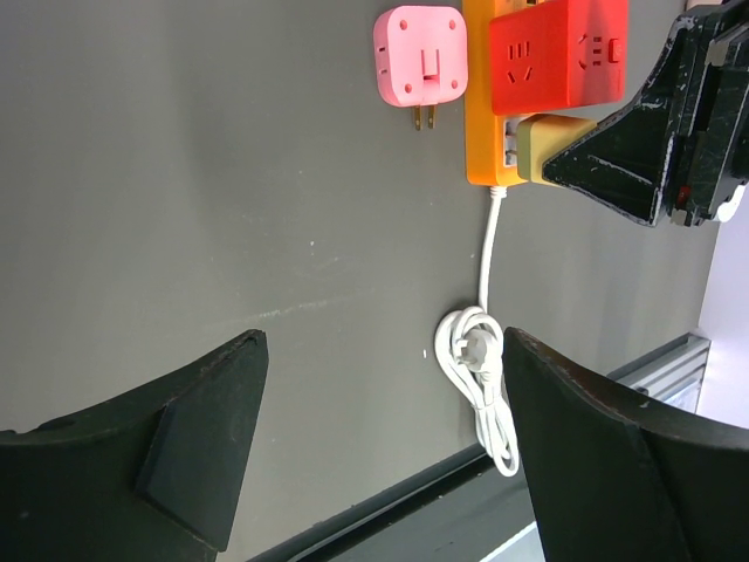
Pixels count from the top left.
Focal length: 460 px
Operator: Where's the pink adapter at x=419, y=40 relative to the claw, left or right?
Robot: right
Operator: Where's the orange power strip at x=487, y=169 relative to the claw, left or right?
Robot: right
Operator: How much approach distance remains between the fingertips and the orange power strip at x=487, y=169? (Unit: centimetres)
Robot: 19.8
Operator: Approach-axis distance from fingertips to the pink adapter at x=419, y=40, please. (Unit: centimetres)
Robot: 21.5
